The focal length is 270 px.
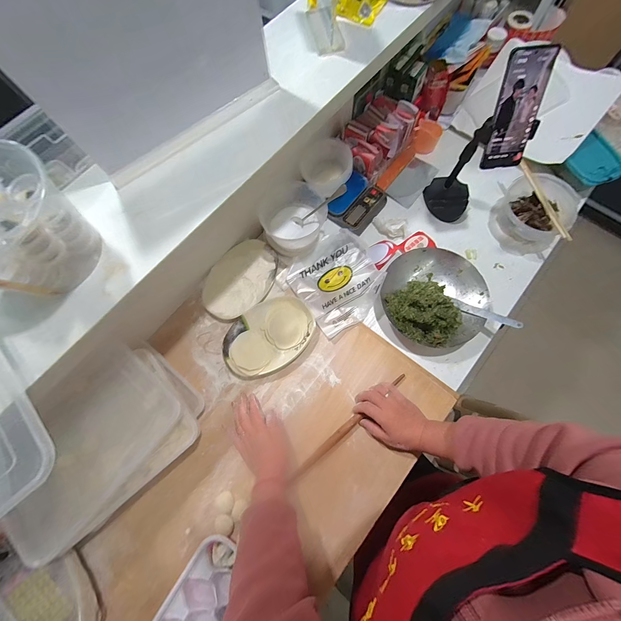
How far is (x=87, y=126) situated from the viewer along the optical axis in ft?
1.170

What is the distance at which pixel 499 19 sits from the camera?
774 mm

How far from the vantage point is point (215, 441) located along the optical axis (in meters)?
0.542

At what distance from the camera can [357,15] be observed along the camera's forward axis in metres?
0.479

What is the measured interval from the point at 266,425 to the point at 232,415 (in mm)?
88

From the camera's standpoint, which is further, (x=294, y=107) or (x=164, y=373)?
(x=164, y=373)

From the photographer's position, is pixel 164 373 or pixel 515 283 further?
pixel 515 283

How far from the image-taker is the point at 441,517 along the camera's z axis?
0.951 ft

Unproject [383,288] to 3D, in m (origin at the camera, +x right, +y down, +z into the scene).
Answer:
(0.158, -0.049, 0.590)

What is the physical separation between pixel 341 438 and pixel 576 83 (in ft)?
3.165

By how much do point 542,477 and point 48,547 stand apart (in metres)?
0.666

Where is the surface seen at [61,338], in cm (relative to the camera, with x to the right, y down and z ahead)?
(-32.5, 3.6, 35.5)

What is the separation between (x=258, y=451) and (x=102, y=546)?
34.4 cm

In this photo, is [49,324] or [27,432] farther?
[49,324]

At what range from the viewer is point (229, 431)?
1.771ft

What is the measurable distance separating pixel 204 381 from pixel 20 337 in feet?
0.967

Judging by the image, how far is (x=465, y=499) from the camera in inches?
12.07

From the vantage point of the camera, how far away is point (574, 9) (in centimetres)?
161.1

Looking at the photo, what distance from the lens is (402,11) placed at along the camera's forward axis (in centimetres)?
48.1

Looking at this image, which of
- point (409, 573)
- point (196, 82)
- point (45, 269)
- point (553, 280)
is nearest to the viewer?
point (409, 573)

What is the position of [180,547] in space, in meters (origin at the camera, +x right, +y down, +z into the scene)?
(-0.235, 0.427, 0.491)

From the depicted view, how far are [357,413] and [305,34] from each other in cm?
69.1

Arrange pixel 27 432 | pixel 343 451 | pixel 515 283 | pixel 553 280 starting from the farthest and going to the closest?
1. pixel 553 280
2. pixel 515 283
3. pixel 343 451
4. pixel 27 432
